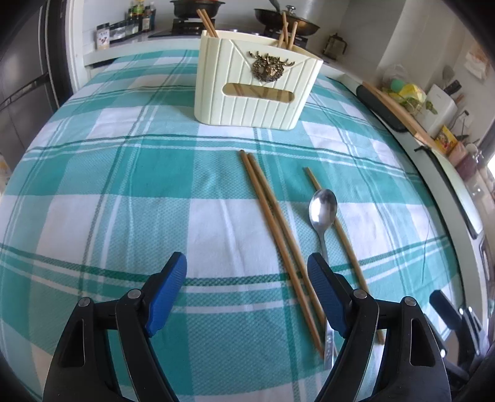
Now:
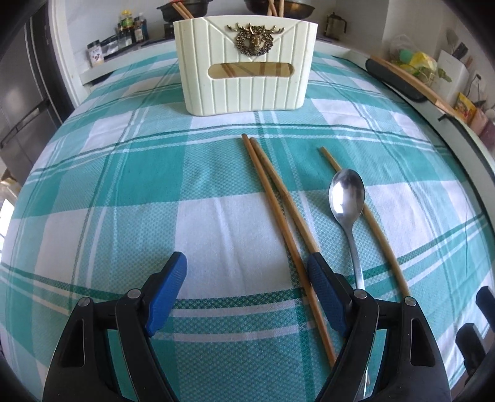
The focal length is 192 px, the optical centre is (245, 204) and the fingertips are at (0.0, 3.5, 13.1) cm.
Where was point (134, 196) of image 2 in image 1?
[148, 190]
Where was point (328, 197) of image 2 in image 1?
[308, 208]
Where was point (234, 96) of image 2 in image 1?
[239, 112]
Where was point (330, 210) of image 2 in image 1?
[309, 218]
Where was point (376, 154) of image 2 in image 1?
[351, 177]
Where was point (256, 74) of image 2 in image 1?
[261, 96]
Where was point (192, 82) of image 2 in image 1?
[206, 94]
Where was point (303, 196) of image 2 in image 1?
[288, 205]
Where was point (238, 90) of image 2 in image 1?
[244, 108]
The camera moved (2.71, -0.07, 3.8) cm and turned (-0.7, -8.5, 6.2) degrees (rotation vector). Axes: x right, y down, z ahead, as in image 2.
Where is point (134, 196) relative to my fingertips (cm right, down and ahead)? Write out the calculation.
Match in image 1: (148, 190)
Lens distortion: too large to triangulate
Depth by eye ≈ 14.7 cm
Right of the camera ≈ -9.8 cm
Down from the camera ≈ -0.7 cm
Offset = (right, down, depth) - fingertips = (-9.8, -0.7, 14.7) - (0.0, 3.5, 13.1) = (-9.8, -4.2, 1.6) cm
Is that point where the fingertips would close? no
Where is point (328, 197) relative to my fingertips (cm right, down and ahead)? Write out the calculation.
Match in image 1: (308, 208)
Lens distortion: too large to triangulate
Depth by eye ≈ 13.8 cm
Right of the camera ≈ 6.4 cm
Down from the camera ≈ -0.6 cm
Offset = (right, down, depth) - fingertips = (6.4, -0.6, 13.8) - (0.0, 3.5, 13.1) = (6.4, -4.1, 0.7) cm
Is that point where the fingertips would close? no
